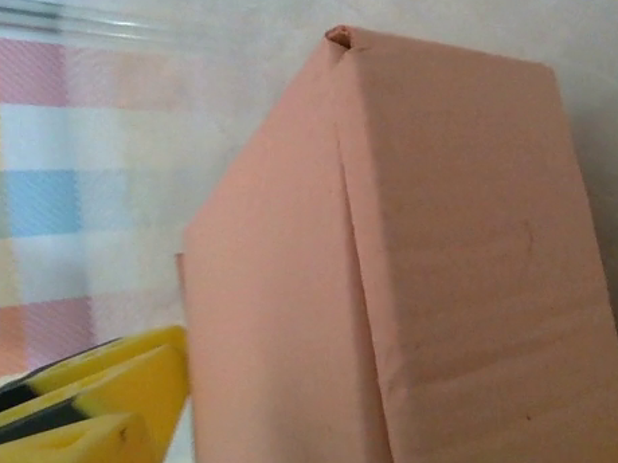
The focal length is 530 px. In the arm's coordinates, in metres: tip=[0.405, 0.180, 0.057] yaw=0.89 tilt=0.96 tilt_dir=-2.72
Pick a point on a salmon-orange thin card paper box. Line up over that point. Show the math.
Salmon-orange thin card paper box: pixel (410, 388)
Where the gripper would land: (390, 438)
Gap right in the image ≈ 0.022 m
Gap up in the image ≈ 0.019 m
Image right, in the arm's axes = (cos(yaw), sin(yaw)) = (cos(0.89), sin(0.89)) = (0.629, 0.777)
Image up, in the arm's axes = (-sin(yaw), cos(yaw)) = (-0.777, 0.629)
Move = gap right × image right + gap up × image up = 0.022 × (0.629, 0.777) + 0.019 × (-0.777, 0.629) = (-0.001, 0.029) m
New position = tip + move = (0.405, 0.180) + (-0.001, 0.029) = (0.404, 0.209) m
Length of the move = √((-0.001)² + 0.029²) = 0.029 m
Already lined up (within 0.02 m)? 0.029 ≥ 0.02, so no
